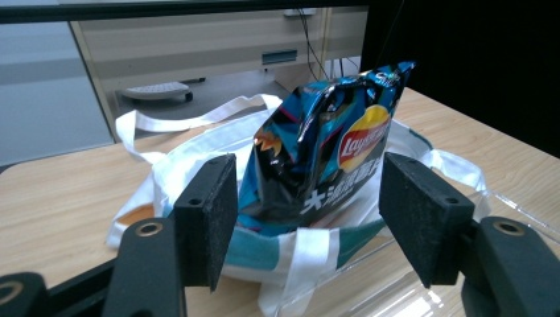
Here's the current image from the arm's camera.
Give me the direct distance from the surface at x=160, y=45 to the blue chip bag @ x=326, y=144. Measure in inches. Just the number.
51.1
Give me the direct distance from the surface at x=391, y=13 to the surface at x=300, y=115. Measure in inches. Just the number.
55.6
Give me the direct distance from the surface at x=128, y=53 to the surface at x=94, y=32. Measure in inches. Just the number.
5.4
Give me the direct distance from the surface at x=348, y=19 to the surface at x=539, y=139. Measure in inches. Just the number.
41.7
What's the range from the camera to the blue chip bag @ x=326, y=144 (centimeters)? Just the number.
19.7
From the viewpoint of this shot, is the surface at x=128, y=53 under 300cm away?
Yes
